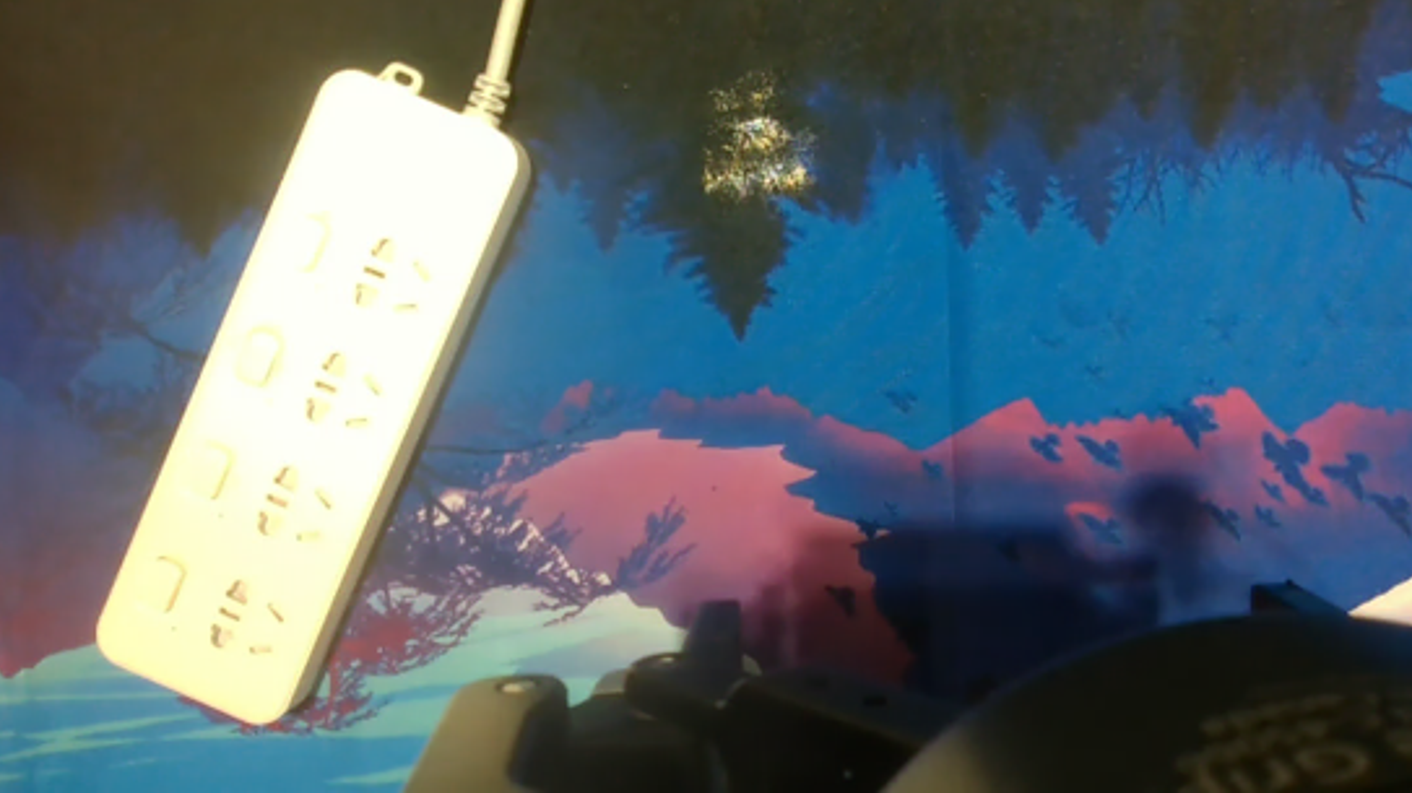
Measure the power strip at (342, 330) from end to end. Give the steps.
Real span ~ 21.6 cm
Opposite edges: (189, 695), (437, 108)
Span in pixels = sqrt((437 - 189)**2 + (695 - 108)**2) = 637 px
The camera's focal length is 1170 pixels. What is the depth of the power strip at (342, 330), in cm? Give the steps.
Distance from the camera = focal length * real span / span in pixels = 1170 * 21.6 / 637 = 39.7 cm
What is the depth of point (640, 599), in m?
0.429
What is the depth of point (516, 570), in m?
0.429
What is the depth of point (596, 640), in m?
0.430
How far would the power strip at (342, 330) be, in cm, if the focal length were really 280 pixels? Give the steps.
Distance from the camera = focal length * real span / span in pixels = 280 * 21.6 / 637 = 9.5 cm
